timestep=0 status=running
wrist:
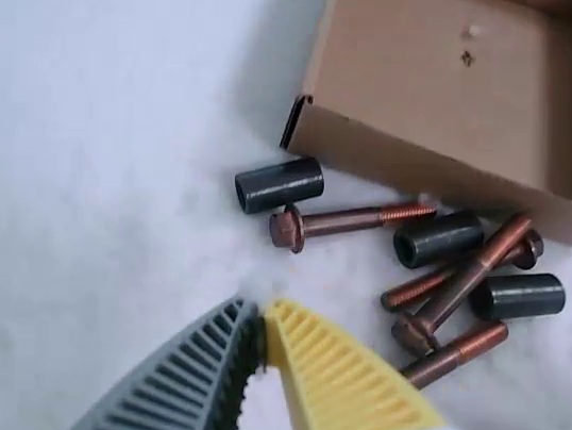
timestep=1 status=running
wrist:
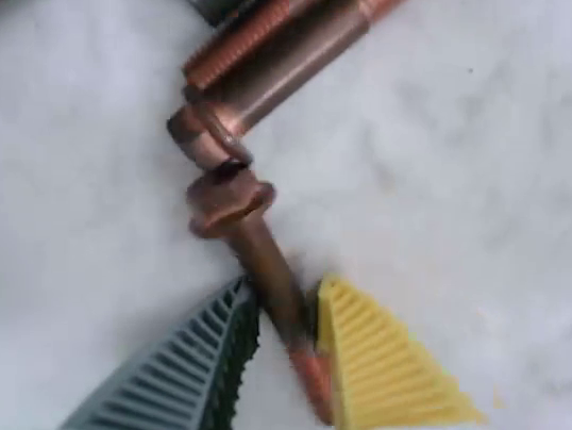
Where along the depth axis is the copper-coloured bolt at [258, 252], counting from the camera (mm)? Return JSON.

{"result_mm": 117}

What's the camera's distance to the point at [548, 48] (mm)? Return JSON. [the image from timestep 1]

{"result_mm": 115}

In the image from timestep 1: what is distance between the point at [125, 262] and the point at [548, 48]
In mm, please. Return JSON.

{"result_mm": 116}

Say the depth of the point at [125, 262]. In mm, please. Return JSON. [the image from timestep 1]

{"result_mm": 121}

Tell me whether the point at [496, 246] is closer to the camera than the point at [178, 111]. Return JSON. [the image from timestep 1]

{"result": false}

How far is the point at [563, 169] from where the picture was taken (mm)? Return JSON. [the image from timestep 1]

{"result_mm": 123}

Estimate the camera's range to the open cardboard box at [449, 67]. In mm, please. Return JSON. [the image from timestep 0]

{"result_mm": 253}

